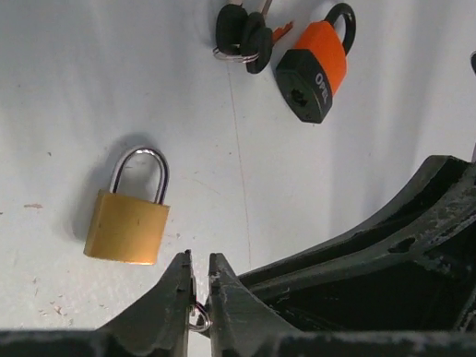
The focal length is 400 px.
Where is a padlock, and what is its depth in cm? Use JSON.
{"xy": [128, 218], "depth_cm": 18.6}
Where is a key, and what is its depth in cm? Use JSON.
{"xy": [232, 17], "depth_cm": 19.3}
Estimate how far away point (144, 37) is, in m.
0.175
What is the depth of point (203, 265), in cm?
24.9
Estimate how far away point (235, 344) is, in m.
0.066
